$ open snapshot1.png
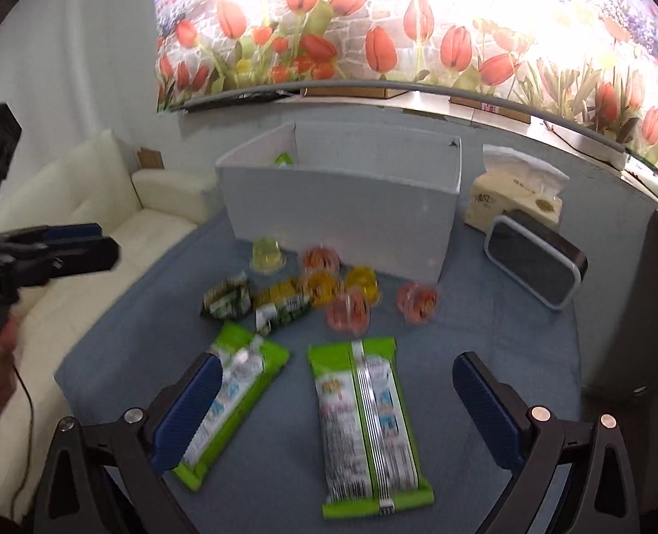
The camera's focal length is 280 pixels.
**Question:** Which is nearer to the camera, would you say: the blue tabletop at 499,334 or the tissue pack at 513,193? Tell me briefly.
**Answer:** The blue tabletop.

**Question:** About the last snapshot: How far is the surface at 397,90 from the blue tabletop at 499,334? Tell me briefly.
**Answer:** About 23.9 inches apart.

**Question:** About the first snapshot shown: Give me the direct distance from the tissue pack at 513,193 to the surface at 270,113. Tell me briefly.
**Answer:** Close to 23.6 inches.

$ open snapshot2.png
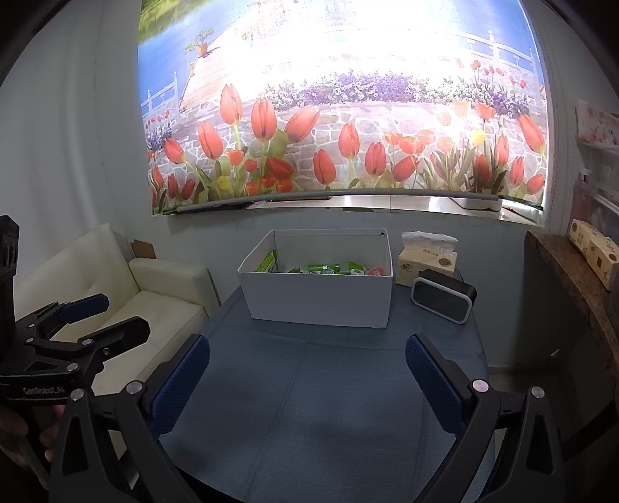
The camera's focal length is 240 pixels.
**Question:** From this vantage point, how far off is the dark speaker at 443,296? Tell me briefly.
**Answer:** Depth: 16.0 inches.

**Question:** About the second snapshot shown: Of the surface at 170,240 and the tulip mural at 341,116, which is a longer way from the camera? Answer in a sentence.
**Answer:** That's the surface at 170,240.

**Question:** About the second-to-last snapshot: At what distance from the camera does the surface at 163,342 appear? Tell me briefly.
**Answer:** 10.5 inches, roughly.

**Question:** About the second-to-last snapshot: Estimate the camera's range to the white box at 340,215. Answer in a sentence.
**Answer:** It's roughly 11.5 inches from the lens.

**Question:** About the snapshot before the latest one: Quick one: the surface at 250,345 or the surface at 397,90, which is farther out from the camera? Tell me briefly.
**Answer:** Looks like the surface at 397,90.

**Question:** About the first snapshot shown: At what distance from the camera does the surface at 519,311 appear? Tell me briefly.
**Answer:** Looks like 10.3 inches.

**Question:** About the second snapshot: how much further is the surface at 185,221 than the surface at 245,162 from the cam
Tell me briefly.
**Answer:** 10.1 inches more distance.

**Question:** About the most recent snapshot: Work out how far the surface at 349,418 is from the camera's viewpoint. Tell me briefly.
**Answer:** About 11.3 inches from the camera.

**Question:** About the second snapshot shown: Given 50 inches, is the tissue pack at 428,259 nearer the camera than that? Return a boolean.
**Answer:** True

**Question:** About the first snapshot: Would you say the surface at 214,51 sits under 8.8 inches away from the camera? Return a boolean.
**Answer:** False

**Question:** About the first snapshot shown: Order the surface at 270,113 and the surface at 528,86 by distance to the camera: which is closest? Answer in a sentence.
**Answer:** That would be the surface at 528,86.

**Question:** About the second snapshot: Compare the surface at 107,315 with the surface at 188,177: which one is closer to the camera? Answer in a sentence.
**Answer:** The surface at 188,177 is closer.

